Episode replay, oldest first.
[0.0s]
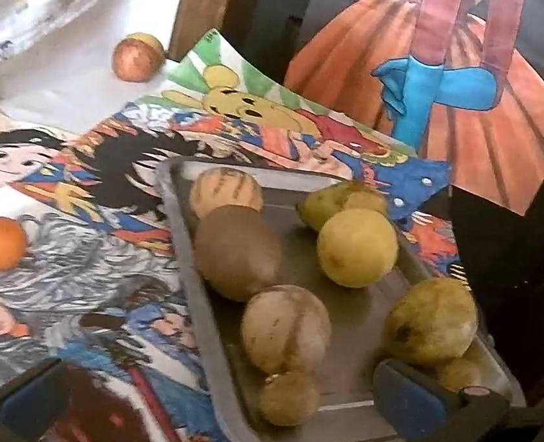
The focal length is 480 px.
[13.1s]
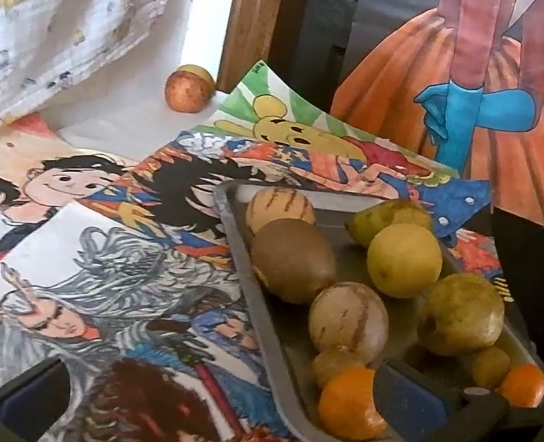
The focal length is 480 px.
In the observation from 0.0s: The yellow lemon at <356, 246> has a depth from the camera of 0.318 metres.
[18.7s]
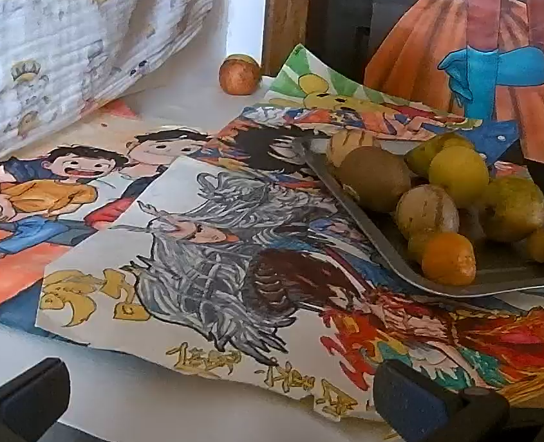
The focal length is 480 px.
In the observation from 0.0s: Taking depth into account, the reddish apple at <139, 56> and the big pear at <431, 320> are 0.517 metres apart.
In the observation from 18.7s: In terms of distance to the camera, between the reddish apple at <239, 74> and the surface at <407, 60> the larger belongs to the surface at <407, 60>.
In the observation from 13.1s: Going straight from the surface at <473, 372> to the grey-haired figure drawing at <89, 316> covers 0.237 metres.
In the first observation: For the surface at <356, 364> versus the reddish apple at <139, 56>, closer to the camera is the surface at <356, 364>.
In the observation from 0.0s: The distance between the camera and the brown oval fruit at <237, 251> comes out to 0.269 metres.
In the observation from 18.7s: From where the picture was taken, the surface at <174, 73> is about 0.669 metres away.
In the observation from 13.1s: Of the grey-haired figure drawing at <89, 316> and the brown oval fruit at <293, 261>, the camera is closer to the grey-haired figure drawing.
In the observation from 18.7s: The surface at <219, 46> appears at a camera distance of 0.806 metres.
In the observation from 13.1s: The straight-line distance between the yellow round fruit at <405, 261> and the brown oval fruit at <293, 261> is 0.091 metres.
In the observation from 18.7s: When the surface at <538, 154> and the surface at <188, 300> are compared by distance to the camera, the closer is the surface at <188, 300>.
